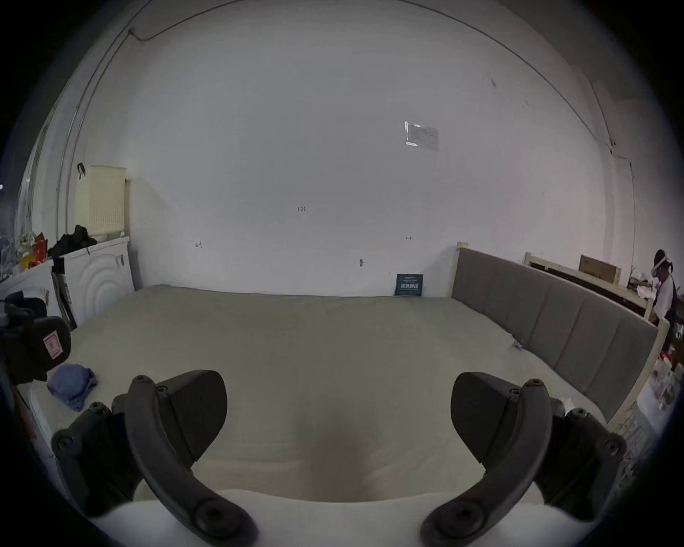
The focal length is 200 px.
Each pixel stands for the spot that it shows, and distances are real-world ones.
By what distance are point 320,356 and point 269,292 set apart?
0.667 m

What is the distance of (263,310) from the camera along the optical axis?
0.876 metres

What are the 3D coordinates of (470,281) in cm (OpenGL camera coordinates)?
(69.5, -4.0, -95.6)

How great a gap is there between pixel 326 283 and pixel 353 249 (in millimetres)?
247

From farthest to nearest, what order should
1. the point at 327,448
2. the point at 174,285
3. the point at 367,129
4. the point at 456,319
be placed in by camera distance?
the point at 174,285 > the point at 367,129 > the point at 456,319 > the point at 327,448

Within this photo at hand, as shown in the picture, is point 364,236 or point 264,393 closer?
point 264,393

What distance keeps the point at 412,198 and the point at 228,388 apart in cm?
119.6

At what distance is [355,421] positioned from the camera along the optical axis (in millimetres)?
365

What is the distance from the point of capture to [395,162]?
3.293ft

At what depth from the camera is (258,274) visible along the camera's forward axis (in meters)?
1.094

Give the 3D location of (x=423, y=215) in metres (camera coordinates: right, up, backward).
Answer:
(0.475, 0.341, -1.097)

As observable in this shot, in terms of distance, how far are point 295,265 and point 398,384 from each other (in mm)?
824

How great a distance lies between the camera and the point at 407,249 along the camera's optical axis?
1.142 meters

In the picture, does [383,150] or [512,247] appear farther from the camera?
[512,247]

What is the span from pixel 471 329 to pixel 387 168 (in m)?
0.916

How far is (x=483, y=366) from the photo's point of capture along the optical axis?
0.493 metres

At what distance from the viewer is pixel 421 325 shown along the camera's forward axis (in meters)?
0.794

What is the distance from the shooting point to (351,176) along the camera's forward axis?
100.6 centimetres

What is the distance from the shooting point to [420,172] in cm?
102.7

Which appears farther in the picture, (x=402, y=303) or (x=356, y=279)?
(x=356, y=279)

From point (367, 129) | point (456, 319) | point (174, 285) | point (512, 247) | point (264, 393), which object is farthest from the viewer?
point (512, 247)

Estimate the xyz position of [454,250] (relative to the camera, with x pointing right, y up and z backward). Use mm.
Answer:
(719, 151, -1170)

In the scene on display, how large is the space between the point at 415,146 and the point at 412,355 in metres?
1.099
